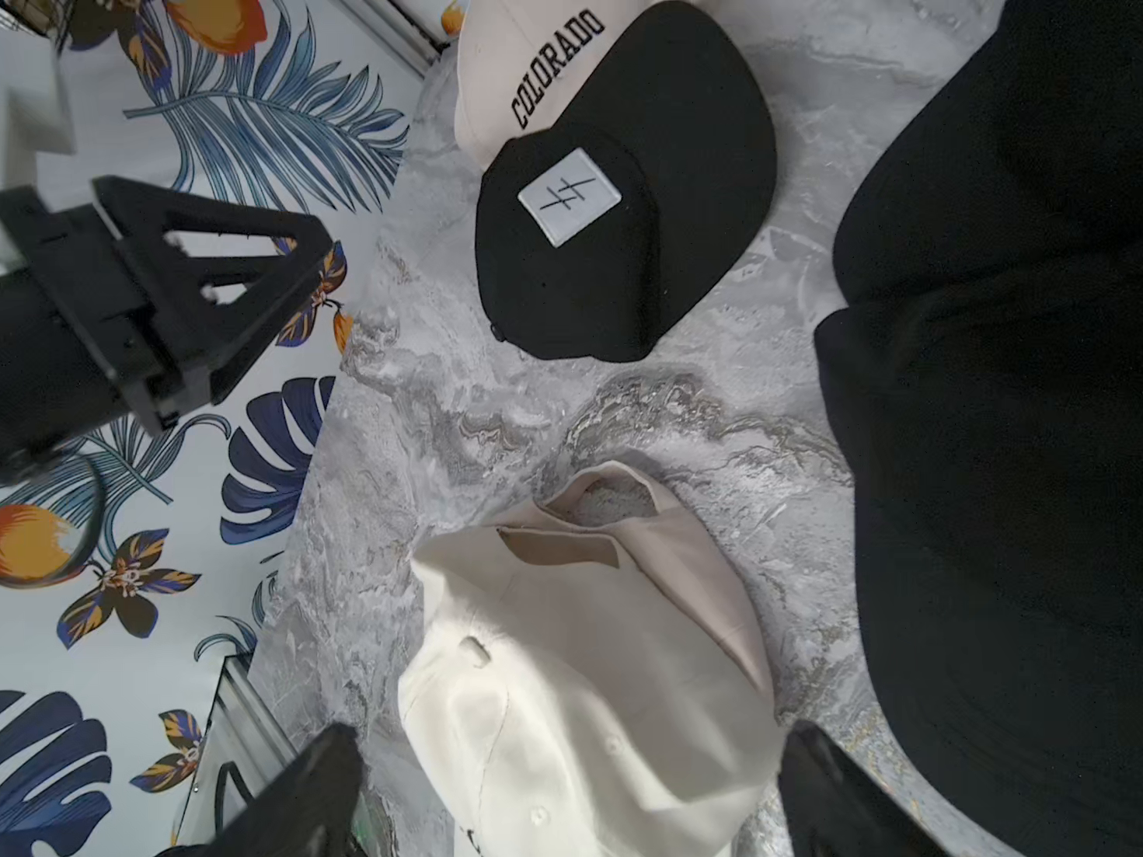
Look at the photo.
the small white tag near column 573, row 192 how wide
It's about 4.9 cm across.
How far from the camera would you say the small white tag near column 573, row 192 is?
It's roughly 32.7 cm from the lens.
